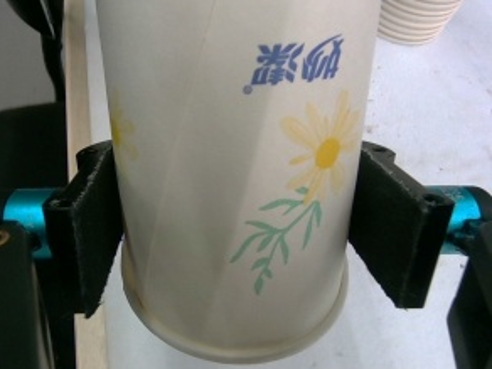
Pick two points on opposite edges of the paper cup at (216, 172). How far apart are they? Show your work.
Real size: about 5.6 cm
Endpoints: (118, 172), (354, 172)
Apparent size = 354 - 118 = 236 px
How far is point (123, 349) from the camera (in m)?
0.175
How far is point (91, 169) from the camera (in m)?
0.091
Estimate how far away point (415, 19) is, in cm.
27.8
